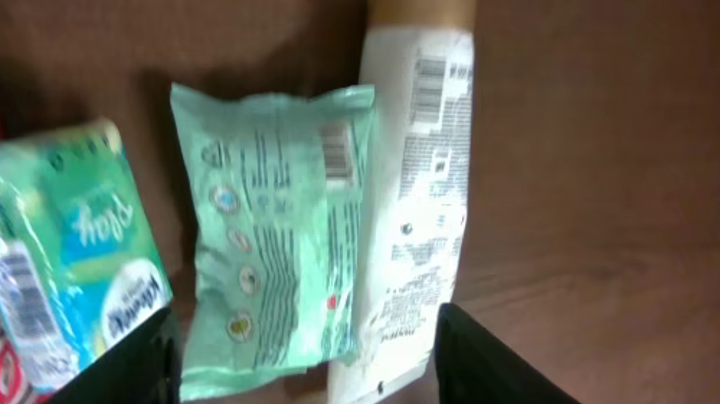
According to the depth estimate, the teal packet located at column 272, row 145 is 0.180 meters from the camera.
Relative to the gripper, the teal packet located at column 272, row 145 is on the left.
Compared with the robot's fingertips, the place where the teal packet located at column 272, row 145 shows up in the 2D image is higher.
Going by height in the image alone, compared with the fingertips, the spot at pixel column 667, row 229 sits higher.
